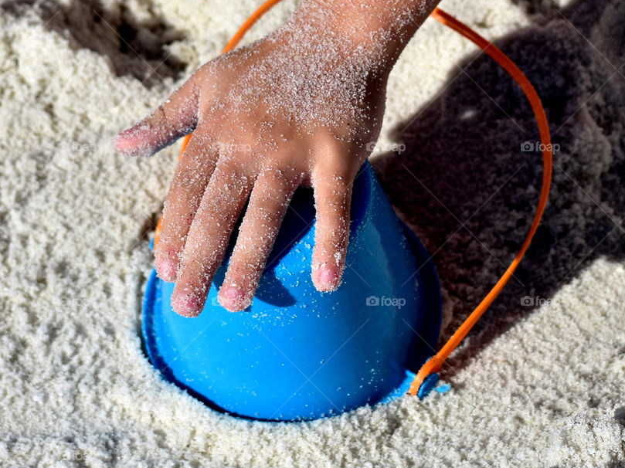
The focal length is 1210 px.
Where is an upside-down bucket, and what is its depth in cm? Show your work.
Position in the image: (324, 326)
Endpoints: (204, 400), (547, 122)
Size in the image = sqrt((547 - 204)^2 + (400 - 122)^2) = 442 px
Physical size ≈ 19.5 cm
Distance from the camera = focal length * physical size / size in the image = 1210 * 19.5 / 442 = 53.4 cm
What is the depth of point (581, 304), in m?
0.580
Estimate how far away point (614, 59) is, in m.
0.637
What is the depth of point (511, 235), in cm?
60.8
